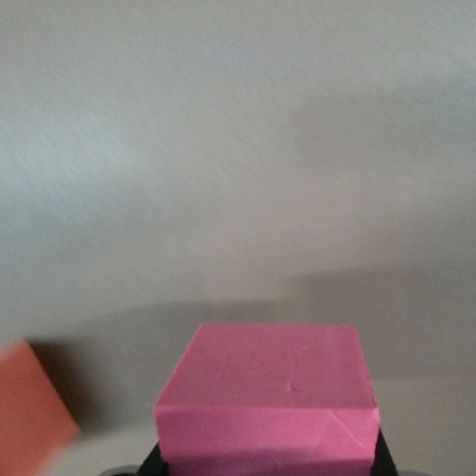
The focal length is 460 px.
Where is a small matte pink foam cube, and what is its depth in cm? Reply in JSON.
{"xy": [267, 410], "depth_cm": 12.0}
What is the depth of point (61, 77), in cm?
20.2
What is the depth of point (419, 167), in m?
0.215
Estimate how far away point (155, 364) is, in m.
0.246
